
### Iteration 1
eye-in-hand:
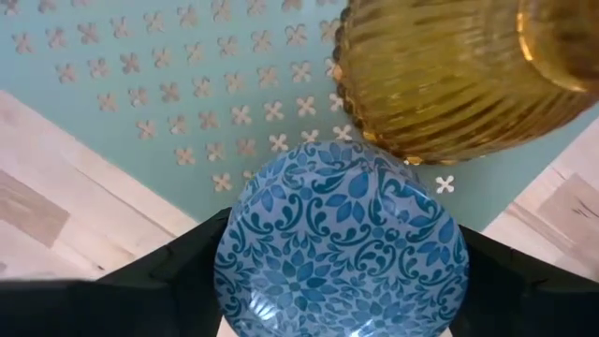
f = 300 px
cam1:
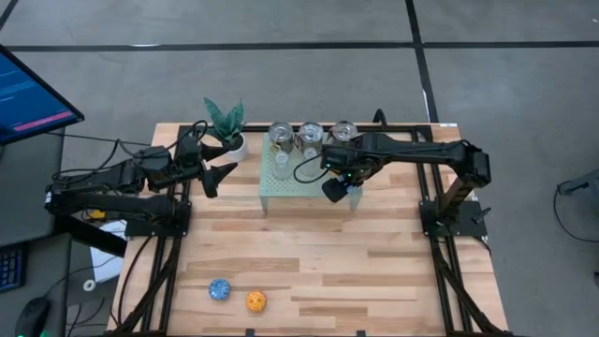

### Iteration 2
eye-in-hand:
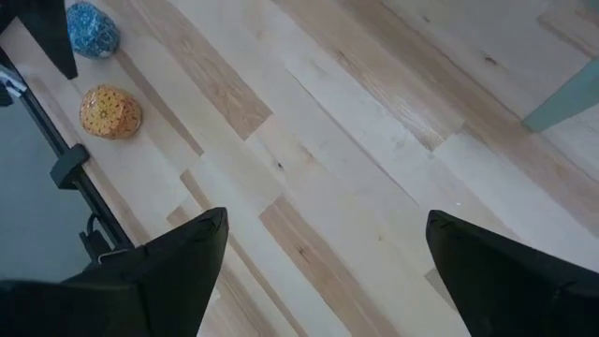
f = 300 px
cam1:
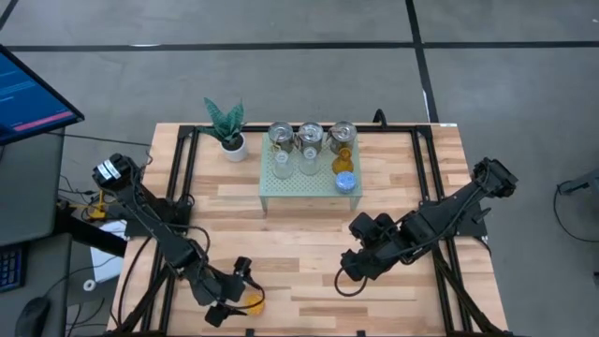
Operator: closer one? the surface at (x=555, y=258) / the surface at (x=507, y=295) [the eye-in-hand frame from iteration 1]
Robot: The surface at (x=507, y=295), it seems.
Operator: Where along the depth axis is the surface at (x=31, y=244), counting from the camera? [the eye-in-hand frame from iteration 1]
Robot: The surface at (x=31, y=244) sits about 11.8 inches away.
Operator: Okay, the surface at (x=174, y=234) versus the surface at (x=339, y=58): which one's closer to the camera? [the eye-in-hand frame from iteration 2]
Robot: I'd say the surface at (x=174, y=234).
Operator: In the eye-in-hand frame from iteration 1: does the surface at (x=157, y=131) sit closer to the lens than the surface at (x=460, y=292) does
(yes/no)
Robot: No.
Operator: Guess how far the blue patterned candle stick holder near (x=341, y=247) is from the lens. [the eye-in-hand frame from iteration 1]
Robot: Somewhere near 2.6 inches.
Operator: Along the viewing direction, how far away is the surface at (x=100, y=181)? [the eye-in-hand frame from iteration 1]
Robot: The camera is 11.0 inches from the surface at (x=100, y=181).
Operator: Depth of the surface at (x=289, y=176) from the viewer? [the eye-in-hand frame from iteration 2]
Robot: Estimated at 13.0 inches.
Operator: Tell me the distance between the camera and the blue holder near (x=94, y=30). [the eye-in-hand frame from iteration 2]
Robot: Approximately 14.6 inches.
